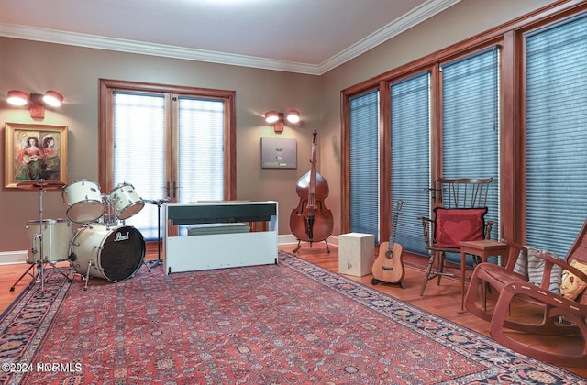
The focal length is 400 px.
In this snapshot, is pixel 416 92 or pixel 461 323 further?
pixel 416 92

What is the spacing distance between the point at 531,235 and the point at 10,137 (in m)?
5.59

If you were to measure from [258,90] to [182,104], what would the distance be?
115 cm

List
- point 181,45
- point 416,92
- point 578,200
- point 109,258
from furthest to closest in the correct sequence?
point 181,45
point 416,92
point 109,258
point 578,200

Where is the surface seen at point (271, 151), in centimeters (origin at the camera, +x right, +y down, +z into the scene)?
(-34, -62, 600)

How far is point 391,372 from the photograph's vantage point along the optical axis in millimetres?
1979

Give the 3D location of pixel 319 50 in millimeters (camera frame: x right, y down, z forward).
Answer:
(370, -2005, 5590)

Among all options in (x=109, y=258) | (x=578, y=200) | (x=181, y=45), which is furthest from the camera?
(x=181, y=45)

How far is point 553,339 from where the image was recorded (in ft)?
7.94

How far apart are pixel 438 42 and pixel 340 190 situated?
8.13 feet

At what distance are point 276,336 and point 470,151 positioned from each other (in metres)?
2.66

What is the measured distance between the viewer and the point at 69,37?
4887mm

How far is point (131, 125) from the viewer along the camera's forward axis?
535 cm

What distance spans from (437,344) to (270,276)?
2021 millimetres

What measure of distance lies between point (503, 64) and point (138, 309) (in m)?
3.66

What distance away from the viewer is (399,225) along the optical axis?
481 cm

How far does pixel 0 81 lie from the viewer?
4.67 metres

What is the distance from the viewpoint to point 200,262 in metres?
4.27

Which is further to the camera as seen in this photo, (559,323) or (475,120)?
(475,120)

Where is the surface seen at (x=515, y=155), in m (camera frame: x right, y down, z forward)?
(1.89, -0.32, 3.37)

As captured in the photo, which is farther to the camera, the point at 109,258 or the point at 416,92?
the point at 416,92

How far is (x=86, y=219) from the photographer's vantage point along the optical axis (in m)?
3.95

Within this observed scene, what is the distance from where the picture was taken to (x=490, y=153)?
3.65 meters
